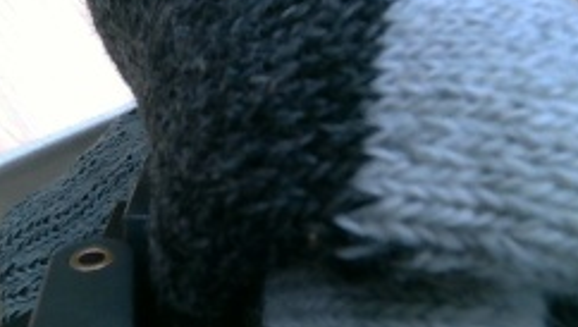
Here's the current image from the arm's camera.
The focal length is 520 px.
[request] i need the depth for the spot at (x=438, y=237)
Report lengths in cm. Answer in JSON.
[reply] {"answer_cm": 5.6}
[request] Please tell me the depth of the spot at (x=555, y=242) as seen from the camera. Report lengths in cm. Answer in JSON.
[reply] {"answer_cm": 5.6}
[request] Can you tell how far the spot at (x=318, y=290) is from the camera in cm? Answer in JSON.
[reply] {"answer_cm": 6.2}
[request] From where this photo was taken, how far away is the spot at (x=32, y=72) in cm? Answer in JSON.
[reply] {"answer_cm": 27.6}
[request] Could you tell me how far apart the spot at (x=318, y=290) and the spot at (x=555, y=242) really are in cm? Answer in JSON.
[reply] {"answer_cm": 2.5}
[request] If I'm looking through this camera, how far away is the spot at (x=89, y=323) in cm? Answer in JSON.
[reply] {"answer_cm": 6.6}
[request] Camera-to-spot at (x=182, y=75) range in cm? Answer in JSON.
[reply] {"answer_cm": 6.8}
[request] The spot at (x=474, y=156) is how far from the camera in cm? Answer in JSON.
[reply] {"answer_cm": 5.7}
